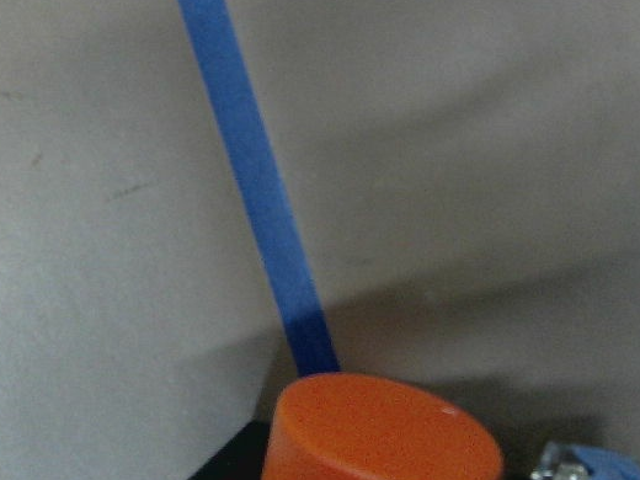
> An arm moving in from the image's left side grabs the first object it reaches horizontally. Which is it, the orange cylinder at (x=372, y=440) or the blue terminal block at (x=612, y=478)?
the orange cylinder
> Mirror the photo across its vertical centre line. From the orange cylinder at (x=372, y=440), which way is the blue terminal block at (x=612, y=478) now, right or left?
left
